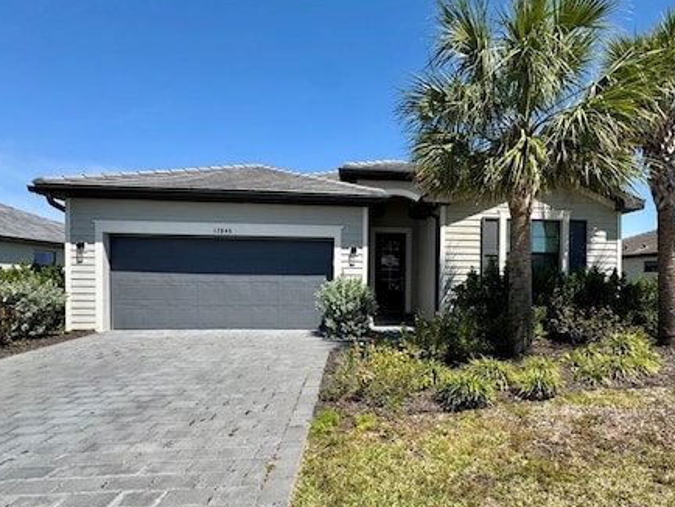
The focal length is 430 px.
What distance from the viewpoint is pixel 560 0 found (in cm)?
612

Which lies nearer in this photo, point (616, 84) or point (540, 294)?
point (616, 84)

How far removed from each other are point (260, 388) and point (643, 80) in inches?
274

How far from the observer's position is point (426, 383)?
5449mm

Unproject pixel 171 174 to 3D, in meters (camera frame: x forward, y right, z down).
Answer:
(12.98, -4.43, -2.08)

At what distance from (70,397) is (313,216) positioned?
23.0 ft

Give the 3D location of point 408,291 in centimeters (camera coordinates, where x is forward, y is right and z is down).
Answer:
(1409, 240, 130)

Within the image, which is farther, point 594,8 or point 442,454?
point 594,8

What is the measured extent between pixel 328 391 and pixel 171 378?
2626 millimetres

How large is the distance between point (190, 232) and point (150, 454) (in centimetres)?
842

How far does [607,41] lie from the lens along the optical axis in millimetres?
6552

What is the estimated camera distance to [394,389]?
5.27 meters

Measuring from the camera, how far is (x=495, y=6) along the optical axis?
21.1 feet

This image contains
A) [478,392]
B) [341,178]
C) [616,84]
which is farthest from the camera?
[341,178]

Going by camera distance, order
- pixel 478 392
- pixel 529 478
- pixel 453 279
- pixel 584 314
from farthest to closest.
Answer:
pixel 453 279, pixel 584 314, pixel 478 392, pixel 529 478

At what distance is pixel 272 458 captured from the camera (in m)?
3.79

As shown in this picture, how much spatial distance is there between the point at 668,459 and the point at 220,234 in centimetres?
1061

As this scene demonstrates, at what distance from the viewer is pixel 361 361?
6212 millimetres

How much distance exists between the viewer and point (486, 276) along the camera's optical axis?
8.36m

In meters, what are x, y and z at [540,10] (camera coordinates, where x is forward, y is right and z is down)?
(6.05, 2.88, -3.40)

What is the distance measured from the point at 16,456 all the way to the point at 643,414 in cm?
617

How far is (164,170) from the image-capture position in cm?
1328

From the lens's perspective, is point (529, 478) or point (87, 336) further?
point (87, 336)
